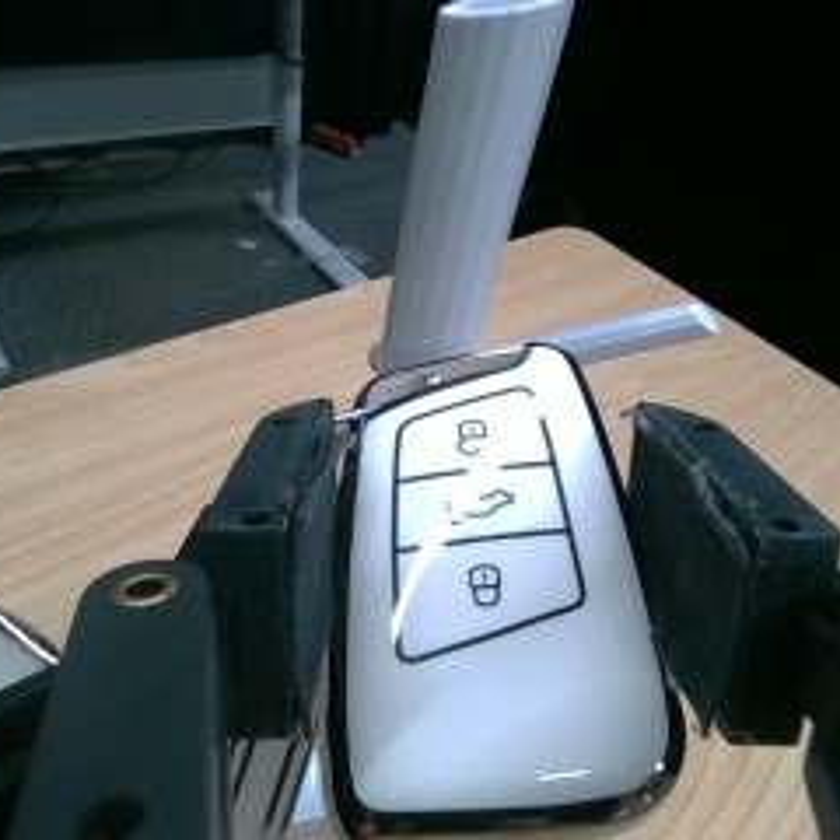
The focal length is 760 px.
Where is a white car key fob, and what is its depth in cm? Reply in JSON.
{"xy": [505, 715], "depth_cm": 8.1}
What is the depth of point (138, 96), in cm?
152.7
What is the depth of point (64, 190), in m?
1.907
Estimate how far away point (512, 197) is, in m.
0.133
